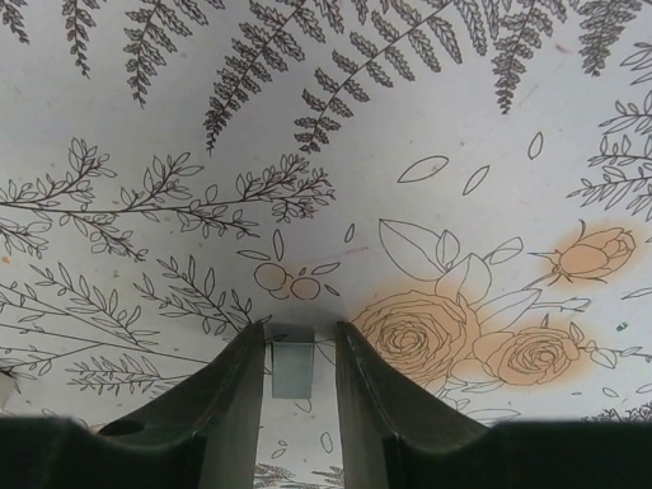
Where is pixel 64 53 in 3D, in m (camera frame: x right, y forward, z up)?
(-0.055, 0.104, 0.040)

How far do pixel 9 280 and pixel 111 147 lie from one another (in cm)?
5.4

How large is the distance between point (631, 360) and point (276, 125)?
134 mm

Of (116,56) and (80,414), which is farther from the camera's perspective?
(80,414)

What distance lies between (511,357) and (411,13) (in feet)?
0.352

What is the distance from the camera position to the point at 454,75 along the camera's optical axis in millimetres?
109

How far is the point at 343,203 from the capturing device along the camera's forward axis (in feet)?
0.413

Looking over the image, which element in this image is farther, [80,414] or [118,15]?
[80,414]

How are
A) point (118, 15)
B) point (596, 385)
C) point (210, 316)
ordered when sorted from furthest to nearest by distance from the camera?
1. point (596, 385)
2. point (210, 316)
3. point (118, 15)

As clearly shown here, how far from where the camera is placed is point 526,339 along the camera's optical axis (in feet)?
0.505

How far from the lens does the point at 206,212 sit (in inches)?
4.96

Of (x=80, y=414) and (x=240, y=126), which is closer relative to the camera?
(x=240, y=126)

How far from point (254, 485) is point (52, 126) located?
0.154m

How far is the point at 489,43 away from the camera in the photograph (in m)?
0.106

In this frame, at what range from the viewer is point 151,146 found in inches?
4.55

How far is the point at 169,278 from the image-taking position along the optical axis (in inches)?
5.40

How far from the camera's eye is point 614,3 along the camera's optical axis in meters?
0.103

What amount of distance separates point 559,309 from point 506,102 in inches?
2.64

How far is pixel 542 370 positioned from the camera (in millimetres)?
162

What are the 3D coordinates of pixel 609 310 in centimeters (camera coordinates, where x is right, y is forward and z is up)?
(8.3, 14.8, -1.9)

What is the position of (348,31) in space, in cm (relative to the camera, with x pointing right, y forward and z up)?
(0.5, 10.4, 4.3)

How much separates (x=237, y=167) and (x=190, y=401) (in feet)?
0.191

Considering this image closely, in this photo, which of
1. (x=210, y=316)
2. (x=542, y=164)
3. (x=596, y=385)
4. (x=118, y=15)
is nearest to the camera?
(x=118, y=15)
